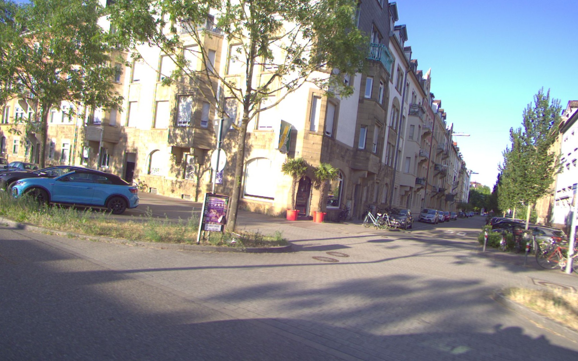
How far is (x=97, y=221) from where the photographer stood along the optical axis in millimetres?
9512

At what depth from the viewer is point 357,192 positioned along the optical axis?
1027 inches

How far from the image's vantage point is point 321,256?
9808 millimetres

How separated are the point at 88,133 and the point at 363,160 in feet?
77.3

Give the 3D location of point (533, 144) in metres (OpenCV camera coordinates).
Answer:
(13.24, -1.86, 18.08)

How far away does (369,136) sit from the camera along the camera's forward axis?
23.7 m

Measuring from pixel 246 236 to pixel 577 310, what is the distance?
7.54m

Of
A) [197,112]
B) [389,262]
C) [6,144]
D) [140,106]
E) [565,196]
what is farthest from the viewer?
[6,144]

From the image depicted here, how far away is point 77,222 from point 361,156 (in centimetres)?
1859

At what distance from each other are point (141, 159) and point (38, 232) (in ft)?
67.1

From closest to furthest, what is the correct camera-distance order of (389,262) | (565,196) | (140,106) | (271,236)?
(389,262) → (271,236) → (140,106) → (565,196)

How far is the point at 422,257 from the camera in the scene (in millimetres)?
11550

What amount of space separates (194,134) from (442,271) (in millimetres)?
17559

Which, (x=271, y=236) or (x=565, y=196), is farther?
(x=565, y=196)

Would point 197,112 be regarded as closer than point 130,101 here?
Yes

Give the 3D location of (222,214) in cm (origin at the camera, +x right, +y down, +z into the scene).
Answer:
(-169, 85, 839)

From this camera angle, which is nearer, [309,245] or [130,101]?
[309,245]

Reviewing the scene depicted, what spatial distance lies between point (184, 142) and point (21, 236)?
54.0 ft

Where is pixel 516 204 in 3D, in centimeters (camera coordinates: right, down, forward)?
(1932, 199, 2809)

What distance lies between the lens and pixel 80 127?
3185 centimetres

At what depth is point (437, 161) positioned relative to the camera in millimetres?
59779

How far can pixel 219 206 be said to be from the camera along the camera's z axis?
8.34m

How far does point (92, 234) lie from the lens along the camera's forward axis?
747cm
